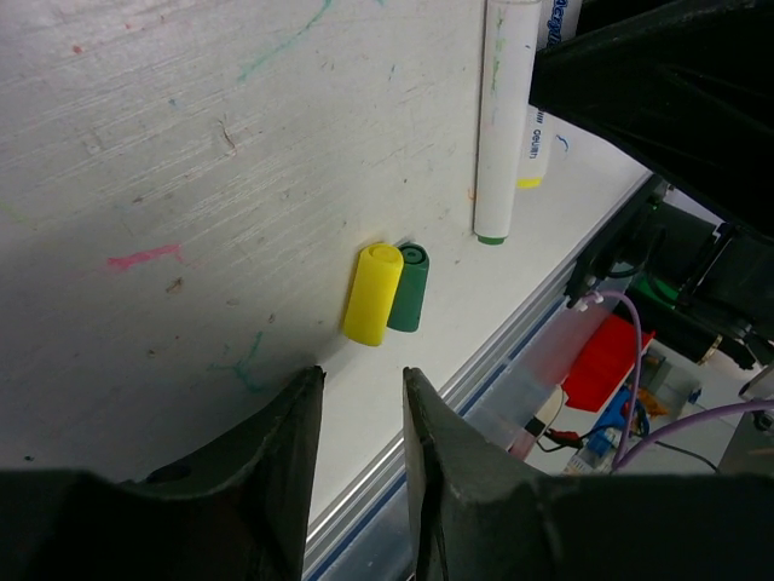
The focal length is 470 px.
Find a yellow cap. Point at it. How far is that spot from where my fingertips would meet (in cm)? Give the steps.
Where the fingertips would meet: pixel (368, 372), depth: about 14.8 cm
Yellow cap: pixel (380, 263), depth: about 13.2 cm
Ahead = object depth - fingertip depth = 13.2 - 14.8 = -1.6 cm
Right of the fingertips: about 0.4 cm
Down from the fingertips: about -3.3 cm
Distance = sqrt(ahead^2 + right^2 + down^2) = sqrt((-1.6)^2 + 0.4^2 + (-3.3)^2) = 3.7 cm
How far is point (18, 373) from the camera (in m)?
0.075
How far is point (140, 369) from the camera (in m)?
0.095
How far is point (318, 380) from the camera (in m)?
0.132
